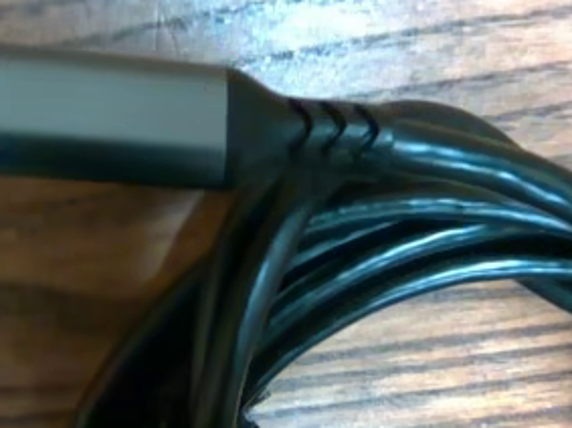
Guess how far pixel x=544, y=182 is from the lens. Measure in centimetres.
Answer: about 8 centimetres
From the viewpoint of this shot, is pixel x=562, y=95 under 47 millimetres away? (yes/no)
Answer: no
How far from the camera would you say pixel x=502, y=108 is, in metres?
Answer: about 0.10 metres
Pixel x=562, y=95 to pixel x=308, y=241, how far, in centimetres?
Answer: about 5 centimetres
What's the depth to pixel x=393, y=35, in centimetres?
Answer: about 10 centimetres
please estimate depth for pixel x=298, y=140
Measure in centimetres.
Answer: about 8 centimetres
